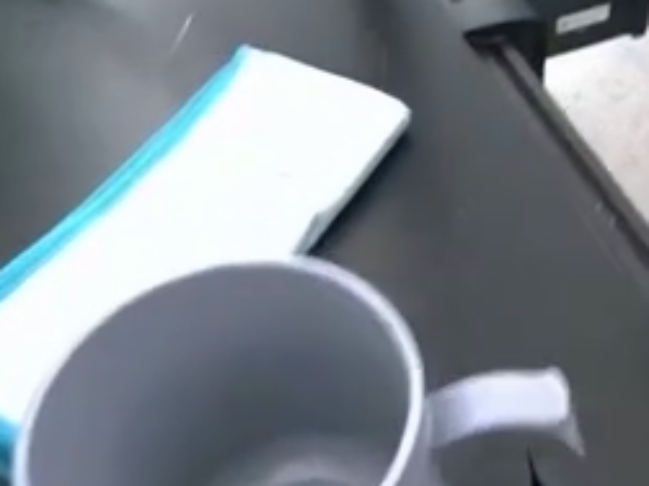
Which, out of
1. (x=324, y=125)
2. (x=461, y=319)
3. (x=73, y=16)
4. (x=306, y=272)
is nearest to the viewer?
(x=306, y=272)

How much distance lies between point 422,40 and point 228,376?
9.77 inches

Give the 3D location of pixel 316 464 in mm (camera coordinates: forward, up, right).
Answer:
(258, -69, -2)

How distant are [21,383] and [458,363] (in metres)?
0.147

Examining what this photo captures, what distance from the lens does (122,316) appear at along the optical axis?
20.2 cm

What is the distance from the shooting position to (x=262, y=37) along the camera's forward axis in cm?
44.5

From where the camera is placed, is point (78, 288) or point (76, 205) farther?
point (76, 205)

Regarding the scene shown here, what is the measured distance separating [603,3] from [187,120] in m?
0.415

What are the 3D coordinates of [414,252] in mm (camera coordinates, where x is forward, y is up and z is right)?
(327, -4, 36)

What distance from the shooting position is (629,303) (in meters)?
0.290

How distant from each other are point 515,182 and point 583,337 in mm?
83

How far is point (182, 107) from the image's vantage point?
42.0 centimetres

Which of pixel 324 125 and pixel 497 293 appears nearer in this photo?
pixel 497 293

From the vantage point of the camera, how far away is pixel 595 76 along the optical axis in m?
1.539

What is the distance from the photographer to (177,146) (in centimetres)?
37.4

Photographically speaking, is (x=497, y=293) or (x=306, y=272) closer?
(x=306, y=272)

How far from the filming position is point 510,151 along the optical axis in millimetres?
355

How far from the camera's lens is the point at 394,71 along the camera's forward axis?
1.336ft

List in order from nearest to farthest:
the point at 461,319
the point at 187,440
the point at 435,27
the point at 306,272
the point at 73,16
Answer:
the point at 306,272, the point at 187,440, the point at 461,319, the point at 435,27, the point at 73,16

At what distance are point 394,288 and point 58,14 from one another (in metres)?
0.282

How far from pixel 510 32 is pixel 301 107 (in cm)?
12.2

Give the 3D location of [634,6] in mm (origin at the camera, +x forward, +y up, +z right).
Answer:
(666, 191, 250)

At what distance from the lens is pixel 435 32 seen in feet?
1.387
